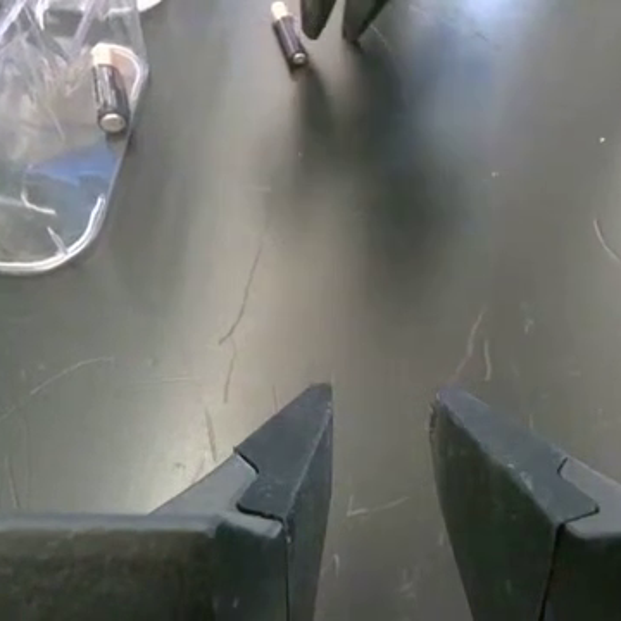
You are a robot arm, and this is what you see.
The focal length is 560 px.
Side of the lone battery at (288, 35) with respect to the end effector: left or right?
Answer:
left
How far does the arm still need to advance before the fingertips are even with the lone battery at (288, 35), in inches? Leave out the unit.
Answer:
9.6
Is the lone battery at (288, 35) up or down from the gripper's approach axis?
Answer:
up
